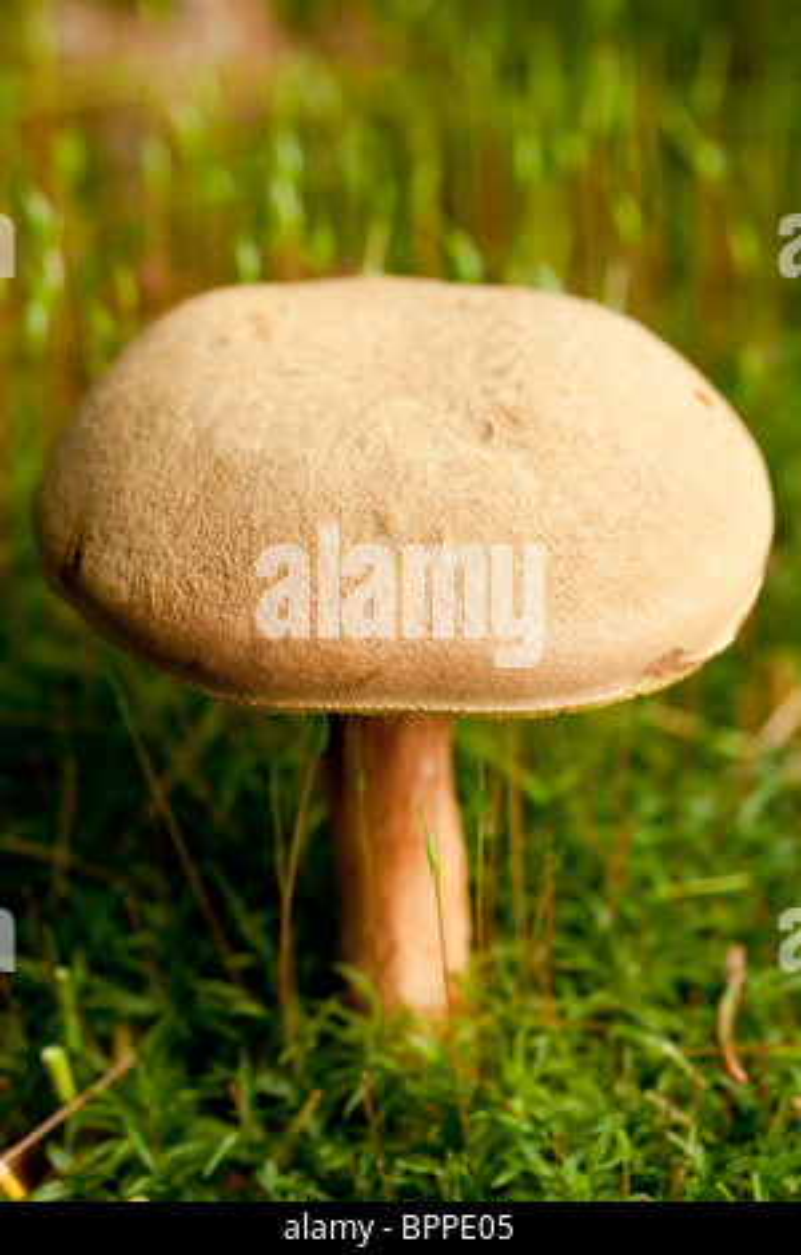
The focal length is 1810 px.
[request] Where along the depth axis is the spot at pixel <340, 1037>, counting from the camera?
[reply] 19.8 cm
[request] what is distance between the mushroom @ <404, 540> and the mushroom stem @ <399, 855>
[reply] 5.0 cm
[request] Tell me: the mushroom @ <404, 540> or the mushroom stem @ <399, 855>, which is nearer the camera?
[reply] the mushroom
[request] Tell me how far it is between the spot at pixel <313, 954> and the spot at pixel <340, 1037>.
[reply] 1.4 cm
